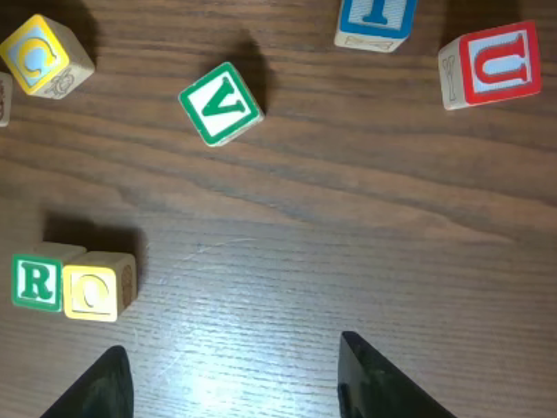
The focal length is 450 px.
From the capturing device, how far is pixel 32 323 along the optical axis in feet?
0.87

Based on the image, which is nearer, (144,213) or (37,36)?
(37,36)

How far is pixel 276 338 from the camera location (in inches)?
10.11

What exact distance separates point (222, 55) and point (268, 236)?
0.10m

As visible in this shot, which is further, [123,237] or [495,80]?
[123,237]

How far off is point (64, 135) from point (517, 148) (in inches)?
9.48

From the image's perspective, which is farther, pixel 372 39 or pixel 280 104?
pixel 280 104

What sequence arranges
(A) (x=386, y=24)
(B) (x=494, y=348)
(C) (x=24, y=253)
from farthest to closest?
(B) (x=494, y=348)
(C) (x=24, y=253)
(A) (x=386, y=24)

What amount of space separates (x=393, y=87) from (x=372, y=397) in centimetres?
18.9

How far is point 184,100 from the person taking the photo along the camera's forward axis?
0.689 feet

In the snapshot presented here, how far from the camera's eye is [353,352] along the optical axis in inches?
3.33

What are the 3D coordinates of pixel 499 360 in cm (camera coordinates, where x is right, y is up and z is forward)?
(11.6, -8.1, 25.2)

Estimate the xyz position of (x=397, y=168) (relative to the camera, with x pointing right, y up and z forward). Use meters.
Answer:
(0.060, 0.021, 0.240)

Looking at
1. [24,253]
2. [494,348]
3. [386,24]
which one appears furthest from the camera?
[494,348]

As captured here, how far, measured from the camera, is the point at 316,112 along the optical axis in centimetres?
23.8

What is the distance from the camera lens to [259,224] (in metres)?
0.25

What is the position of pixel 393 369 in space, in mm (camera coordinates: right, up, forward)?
(19, -27, 79)

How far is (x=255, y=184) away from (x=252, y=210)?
0.048 ft

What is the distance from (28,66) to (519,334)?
0.29 metres

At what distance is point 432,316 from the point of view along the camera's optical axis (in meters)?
0.25

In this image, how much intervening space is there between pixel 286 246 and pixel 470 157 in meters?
0.10

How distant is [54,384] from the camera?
269 millimetres

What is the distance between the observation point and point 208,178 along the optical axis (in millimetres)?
245
